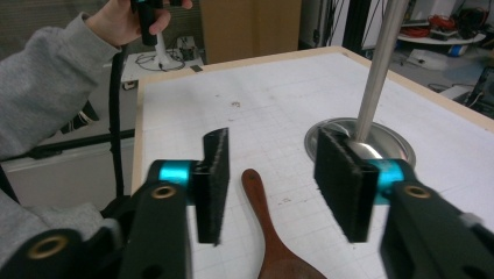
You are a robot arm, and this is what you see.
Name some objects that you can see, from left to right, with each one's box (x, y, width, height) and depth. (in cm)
1. metal pole stand: [154, 33, 28, 38]; 214.9 cm
2. brown cardboard box: [200, 0, 102, 64]; 183.5 cm
3. brown wooden spoon: [241, 169, 84, 110]; 21.7 cm
4. metal pole stand: [305, 0, 111, 166]; 36.1 cm

